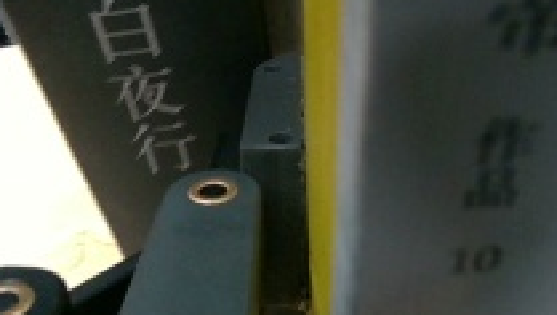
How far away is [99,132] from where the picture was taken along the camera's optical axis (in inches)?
3.77

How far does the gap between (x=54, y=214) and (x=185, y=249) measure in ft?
0.632

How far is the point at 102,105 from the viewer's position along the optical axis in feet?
0.303

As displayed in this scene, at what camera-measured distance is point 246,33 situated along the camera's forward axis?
0.293ft

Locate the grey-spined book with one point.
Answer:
[497, 132]

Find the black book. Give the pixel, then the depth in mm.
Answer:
[134,41], 85 mm

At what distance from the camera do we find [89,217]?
0.238m

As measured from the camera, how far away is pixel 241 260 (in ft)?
0.210

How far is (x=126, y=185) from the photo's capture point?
9.6 cm

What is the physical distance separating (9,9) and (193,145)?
0.106 ft

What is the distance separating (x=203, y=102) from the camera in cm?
8.8

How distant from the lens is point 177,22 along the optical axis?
8.4cm

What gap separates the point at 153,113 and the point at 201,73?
12mm

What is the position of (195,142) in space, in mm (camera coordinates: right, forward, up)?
(-13, 92, 2)

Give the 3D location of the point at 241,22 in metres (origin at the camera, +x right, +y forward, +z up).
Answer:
(-0.006, 0.087, 0.021)

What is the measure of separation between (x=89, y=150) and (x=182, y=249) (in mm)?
40
